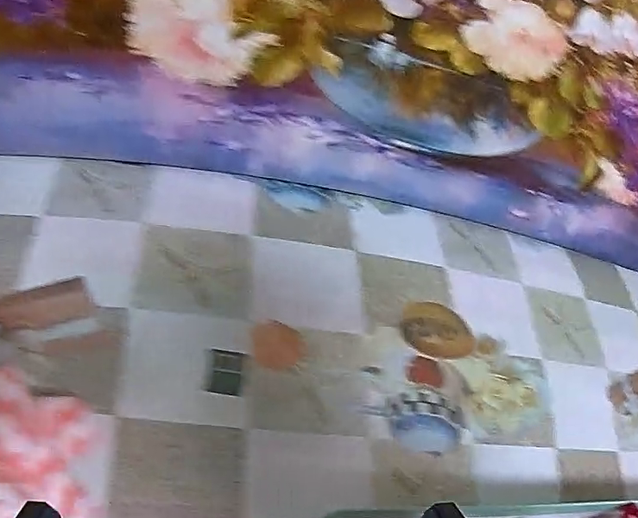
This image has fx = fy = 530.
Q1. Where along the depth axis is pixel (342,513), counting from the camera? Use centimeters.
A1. 21.4

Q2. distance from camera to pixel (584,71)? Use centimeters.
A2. 33.5

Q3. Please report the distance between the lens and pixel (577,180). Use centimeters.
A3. 38.8

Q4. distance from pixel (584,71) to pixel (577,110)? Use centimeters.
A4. 3.1

